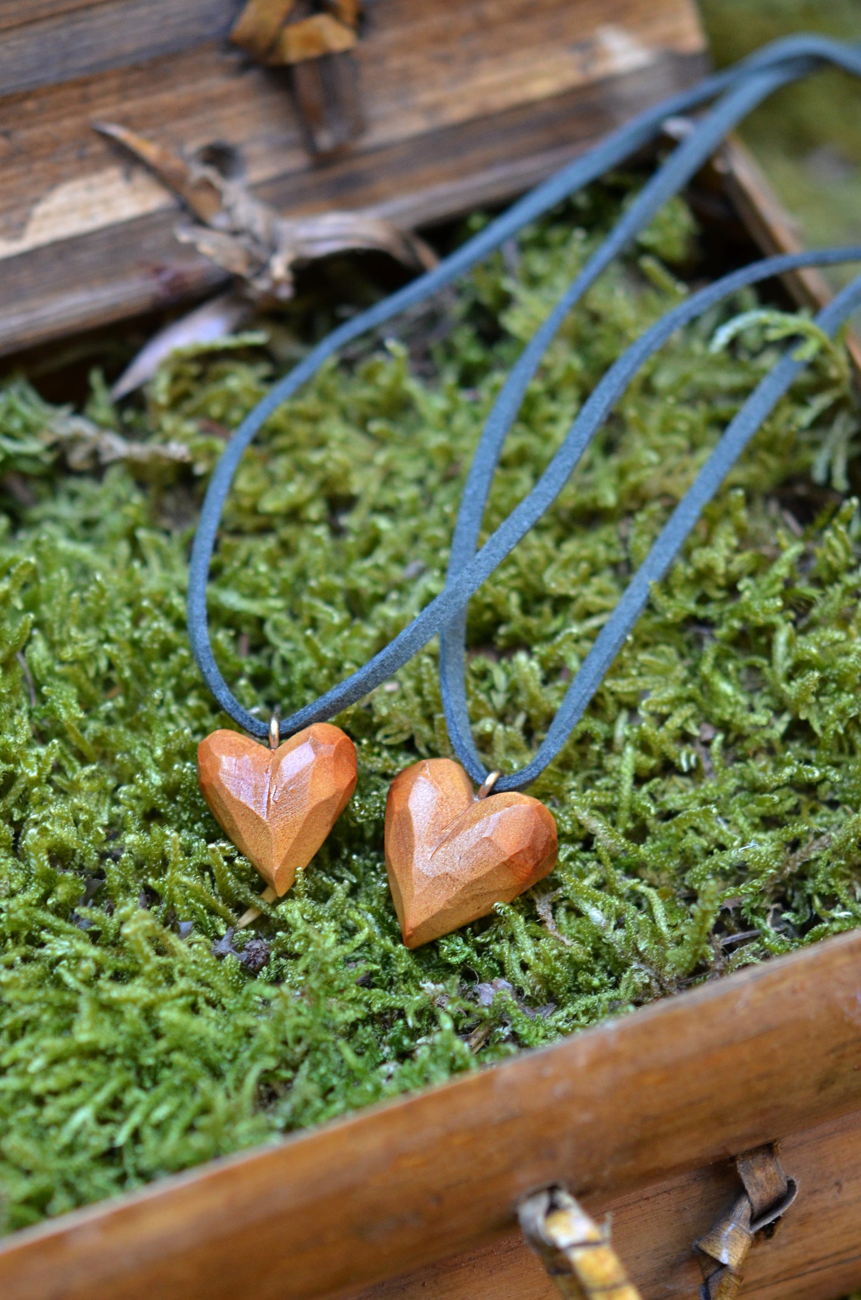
- the wooden heart pendant @ (459, 848) camera depth: 0.18 m
- nearest to cam (pixel (755, 1085)|pixel (839, 871)): pixel (755, 1085)
- depth to pixel (149, 14): 0.22 m
- camera depth of pixel (114, 279): 0.23 m
